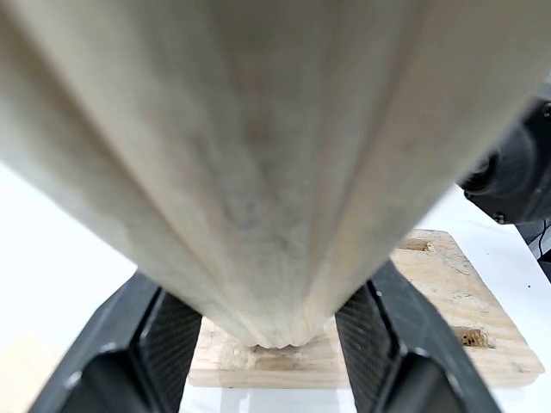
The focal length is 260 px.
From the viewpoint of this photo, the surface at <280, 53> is 2.6 cm away.
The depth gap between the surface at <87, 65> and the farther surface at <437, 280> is 15.8 cm.
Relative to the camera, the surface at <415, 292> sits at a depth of 6.2 cm.
